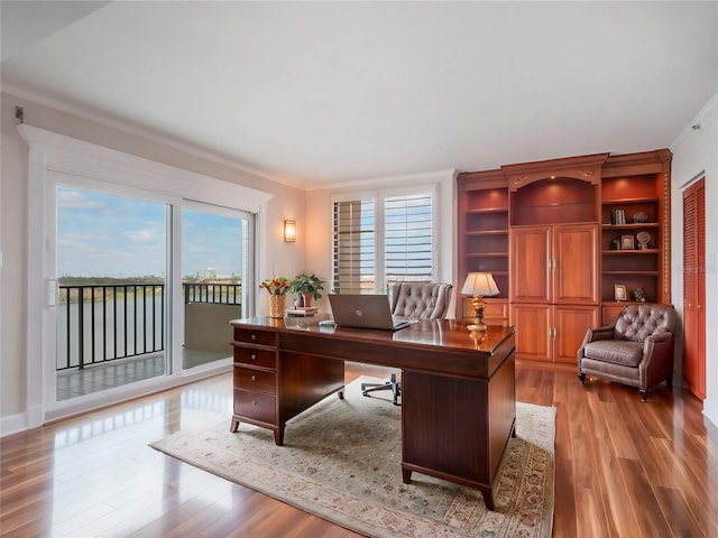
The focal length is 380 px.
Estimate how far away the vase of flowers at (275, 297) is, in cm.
295.9
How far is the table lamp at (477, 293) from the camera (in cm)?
247.1
